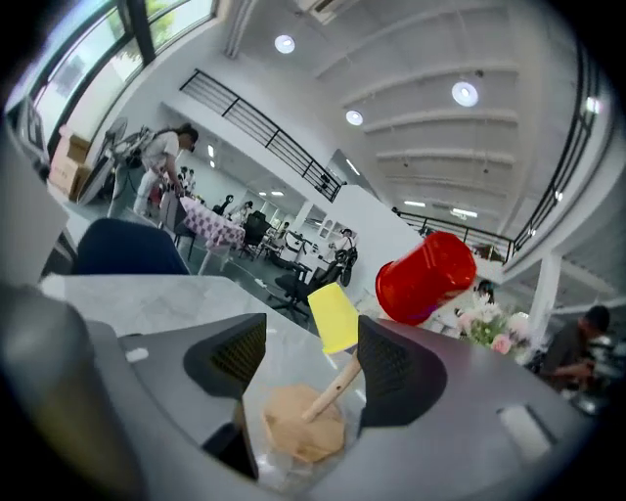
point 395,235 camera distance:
3.38 m.
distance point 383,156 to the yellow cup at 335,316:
7.59 m.
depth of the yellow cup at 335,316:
0.18 m.
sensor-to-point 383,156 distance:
5.75 m.
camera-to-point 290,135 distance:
4.05 m.
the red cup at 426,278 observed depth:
0.09 m.
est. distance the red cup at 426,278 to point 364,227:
4.29 m.
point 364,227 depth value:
4.12 m.
